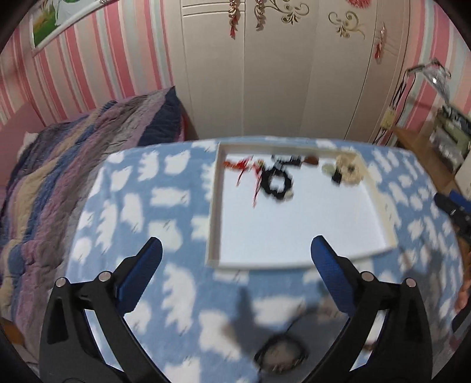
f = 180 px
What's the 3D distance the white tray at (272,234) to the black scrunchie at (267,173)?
114 mm
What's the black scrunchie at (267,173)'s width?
57 mm
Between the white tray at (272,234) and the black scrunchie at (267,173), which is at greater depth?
The black scrunchie
